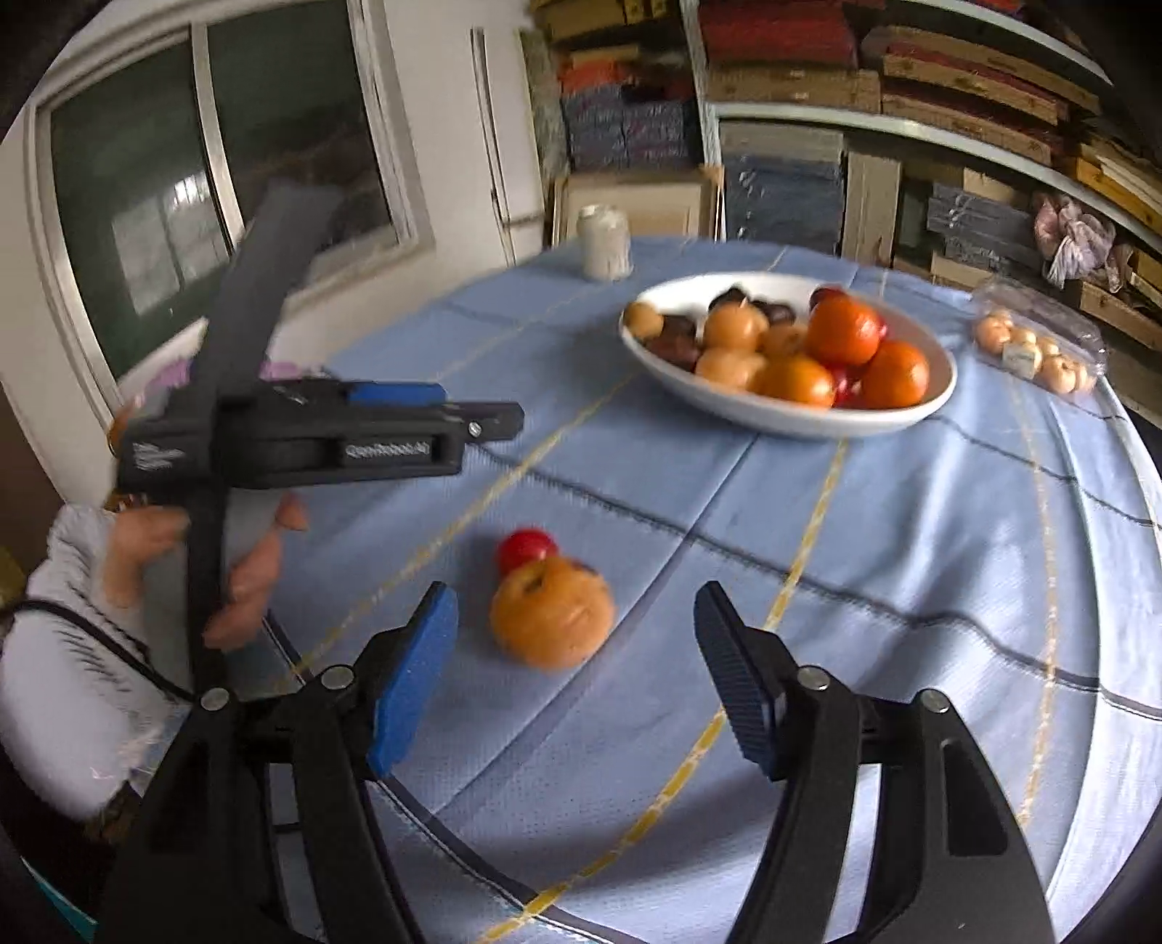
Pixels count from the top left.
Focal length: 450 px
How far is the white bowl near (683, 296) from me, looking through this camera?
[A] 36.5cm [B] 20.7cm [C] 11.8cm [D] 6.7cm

[A]

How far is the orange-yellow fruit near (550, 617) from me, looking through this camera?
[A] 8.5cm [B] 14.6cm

[B]

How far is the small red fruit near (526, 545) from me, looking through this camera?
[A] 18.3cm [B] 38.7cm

[A]

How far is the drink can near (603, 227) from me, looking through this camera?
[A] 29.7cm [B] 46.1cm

[B]

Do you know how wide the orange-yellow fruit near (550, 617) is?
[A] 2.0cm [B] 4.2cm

[B]

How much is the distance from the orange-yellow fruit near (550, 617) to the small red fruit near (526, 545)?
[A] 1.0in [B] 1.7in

[B]

